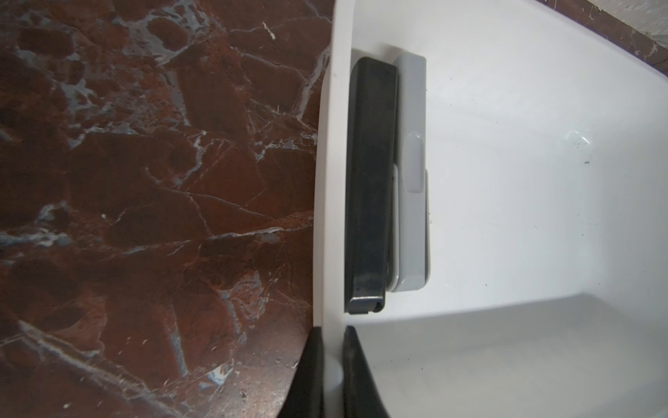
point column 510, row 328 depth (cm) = 19.5
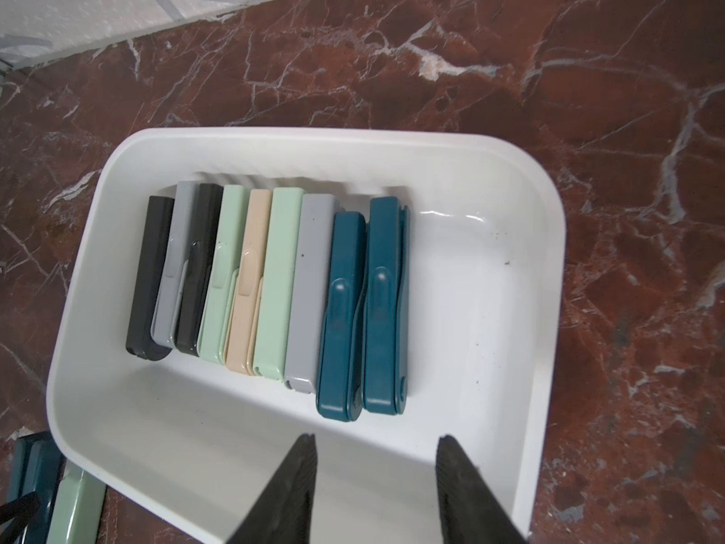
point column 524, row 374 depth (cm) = 15.8
